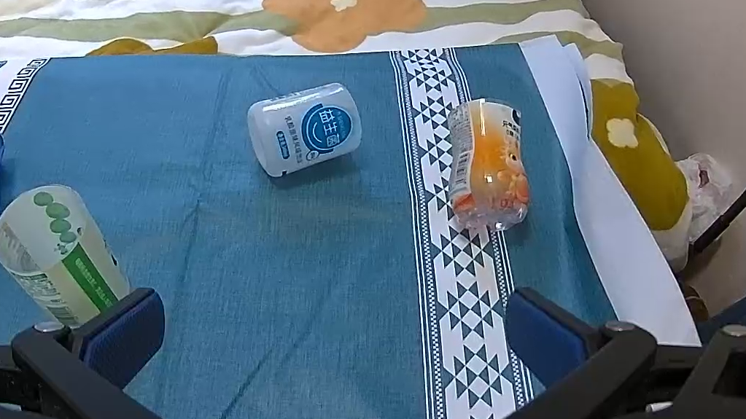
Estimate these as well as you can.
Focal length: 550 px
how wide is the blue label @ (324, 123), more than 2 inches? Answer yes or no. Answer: No
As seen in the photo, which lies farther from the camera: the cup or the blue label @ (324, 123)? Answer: The blue label
